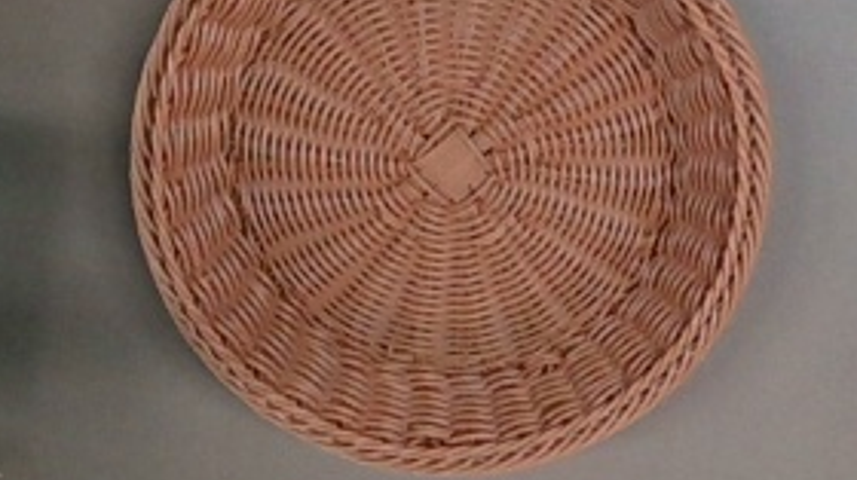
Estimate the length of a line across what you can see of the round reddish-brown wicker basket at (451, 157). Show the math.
Physical span: about 29.1 cm
Opposite edges: (133, 160), (769, 160)
Span in the image = 769 - 133 = 636 px
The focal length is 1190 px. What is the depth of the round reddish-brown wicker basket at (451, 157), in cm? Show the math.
Depth = focal length * physical span / span in the image = 1190 * 29.1 / 636 = 54.4 cm
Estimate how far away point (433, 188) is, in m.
0.588
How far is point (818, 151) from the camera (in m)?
0.597
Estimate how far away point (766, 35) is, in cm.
58.3
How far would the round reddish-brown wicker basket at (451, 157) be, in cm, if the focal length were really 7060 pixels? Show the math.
Depth = focal length * physical span / span in the image = 7060 * 29.1 / 636 = 323.0 cm
